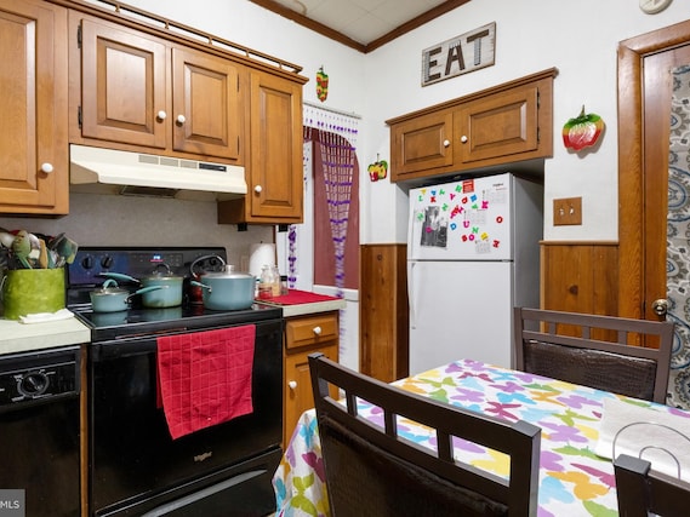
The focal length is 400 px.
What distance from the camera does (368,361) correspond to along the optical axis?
3184 millimetres

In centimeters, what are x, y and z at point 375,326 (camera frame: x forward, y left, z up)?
(311, -23, -52)

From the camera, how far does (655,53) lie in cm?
192

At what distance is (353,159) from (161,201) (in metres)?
1.61

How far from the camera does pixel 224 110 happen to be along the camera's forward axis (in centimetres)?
200

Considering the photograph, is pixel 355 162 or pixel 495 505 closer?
pixel 495 505

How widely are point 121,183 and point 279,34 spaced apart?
1.63m

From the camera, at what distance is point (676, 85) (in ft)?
6.14

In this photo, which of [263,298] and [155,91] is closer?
[155,91]

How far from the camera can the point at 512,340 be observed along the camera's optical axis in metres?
2.25

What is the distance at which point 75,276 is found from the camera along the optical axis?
70.0 inches

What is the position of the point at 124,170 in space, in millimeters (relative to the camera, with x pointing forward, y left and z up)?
(1662, 933, 374)

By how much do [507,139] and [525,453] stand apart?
2.27 m

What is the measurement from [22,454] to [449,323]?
214cm

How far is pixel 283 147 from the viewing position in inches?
88.6

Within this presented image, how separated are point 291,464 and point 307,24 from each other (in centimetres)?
281

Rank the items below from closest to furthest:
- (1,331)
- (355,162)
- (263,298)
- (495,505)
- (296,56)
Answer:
(495,505)
(1,331)
(263,298)
(296,56)
(355,162)

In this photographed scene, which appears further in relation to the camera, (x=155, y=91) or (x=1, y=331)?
(x=155, y=91)

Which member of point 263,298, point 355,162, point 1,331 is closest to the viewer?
point 1,331

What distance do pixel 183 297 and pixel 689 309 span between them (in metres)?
2.36

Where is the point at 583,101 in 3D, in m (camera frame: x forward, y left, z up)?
(2.13, -1.23, 0.81)

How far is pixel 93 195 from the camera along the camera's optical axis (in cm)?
193

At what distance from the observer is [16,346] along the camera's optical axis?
3.93 ft
